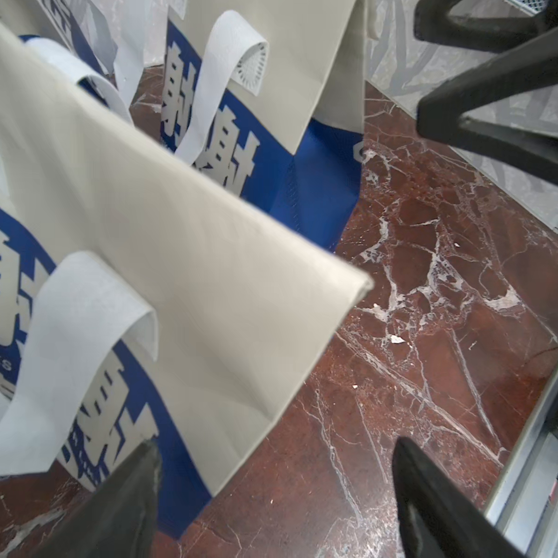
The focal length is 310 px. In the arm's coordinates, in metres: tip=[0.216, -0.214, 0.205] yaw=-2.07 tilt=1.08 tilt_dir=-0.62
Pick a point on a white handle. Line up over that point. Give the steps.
White handle: pixel (87, 299)
Where the gripper would land: (224, 486)
Gap right in the image ≈ -0.064 m
Gap up in the image ≈ 0.039 m
Image right, in the arm's axes = (cos(yaw), sin(yaw)) = (cos(-2.07), sin(-2.07)) = (-0.479, -0.878)
Image up, in the arm's axes = (-sin(yaw), cos(yaw)) = (0.878, -0.479)
Move = gap right * image right + gap up * image up = -0.064 * (-0.479, -0.878) + 0.039 * (0.878, -0.479) = (0.065, 0.038) m
New position = tip + move = (0.216, -0.214) + (0.065, 0.038) = (0.281, -0.176) m
Distance to move = sqrt(0.065^2 + 0.038^2) = 0.075 m
Lined up already (within 0.02 m)? 0.075 >= 0.02, so no
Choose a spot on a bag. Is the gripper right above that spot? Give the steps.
Bag: pixel (279, 147)
Where the gripper would land: (224, 486)
Gap right in the image ≈ 0.003 m
Gap up in the image ≈ 0.146 m
Image right, in the arm's axes = (cos(yaw), sin(yaw)) = (cos(-2.07), sin(-2.07)) = (-0.479, -0.878)
Image up, in the arm's axes = (-sin(yaw), cos(yaw)) = (0.878, -0.479)
Move = gap right * image right + gap up * image up = 0.003 * (-0.479, -0.878) + 0.146 * (0.878, -0.479) = (0.127, -0.073) m
New position = tip + move = (0.216, -0.214) + (0.127, -0.073) = (0.343, -0.287) m
Distance to move = sqrt(0.127^2 + (-0.073)^2) = 0.146 m
Lined up (within 0.02 m)? 0.146 >= 0.02, so no
